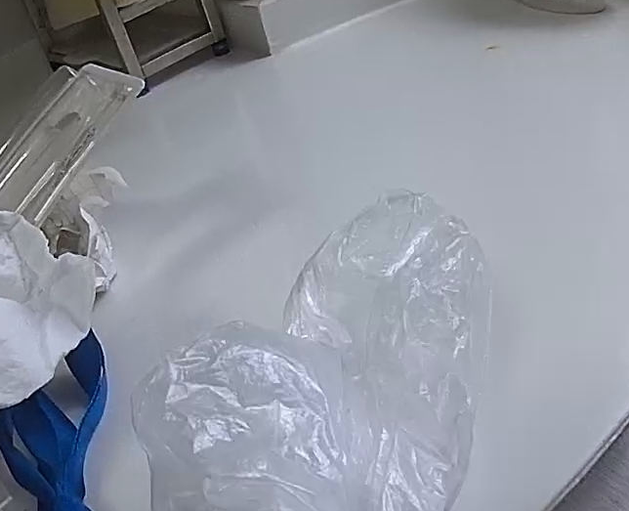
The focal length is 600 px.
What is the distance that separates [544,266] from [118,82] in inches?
6.14

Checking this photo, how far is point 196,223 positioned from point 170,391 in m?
0.17

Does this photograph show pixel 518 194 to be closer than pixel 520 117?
Yes

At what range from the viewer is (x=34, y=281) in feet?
0.51

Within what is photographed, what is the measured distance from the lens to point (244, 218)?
0.26m

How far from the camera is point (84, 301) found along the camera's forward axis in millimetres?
161

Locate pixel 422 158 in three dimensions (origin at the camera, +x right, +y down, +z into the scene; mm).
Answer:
(48, -45, 269)

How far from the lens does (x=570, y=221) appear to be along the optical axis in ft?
0.72

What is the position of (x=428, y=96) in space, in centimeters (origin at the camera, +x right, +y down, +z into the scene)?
(6.1, -8.9, 31.8)

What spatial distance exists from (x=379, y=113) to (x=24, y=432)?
0.23 meters

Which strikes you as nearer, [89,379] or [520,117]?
[89,379]

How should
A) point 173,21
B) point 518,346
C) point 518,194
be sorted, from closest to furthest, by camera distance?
1. point 518,346
2. point 518,194
3. point 173,21

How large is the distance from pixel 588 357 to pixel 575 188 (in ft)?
0.30

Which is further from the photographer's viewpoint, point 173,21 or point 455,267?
point 173,21

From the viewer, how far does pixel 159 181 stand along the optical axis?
302mm

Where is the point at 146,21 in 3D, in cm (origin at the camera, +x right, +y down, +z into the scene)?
(-12.4, -18.4, 42.4)

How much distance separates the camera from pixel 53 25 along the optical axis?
51.3 centimetres

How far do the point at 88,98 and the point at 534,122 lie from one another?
205 millimetres

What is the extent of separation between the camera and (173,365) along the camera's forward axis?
0.355 ft

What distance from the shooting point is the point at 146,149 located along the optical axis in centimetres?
33.8

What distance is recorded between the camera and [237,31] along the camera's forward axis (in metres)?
0.42

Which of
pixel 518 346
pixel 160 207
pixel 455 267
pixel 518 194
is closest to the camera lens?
pixel 455 267

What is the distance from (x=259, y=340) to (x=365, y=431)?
0.03 meters
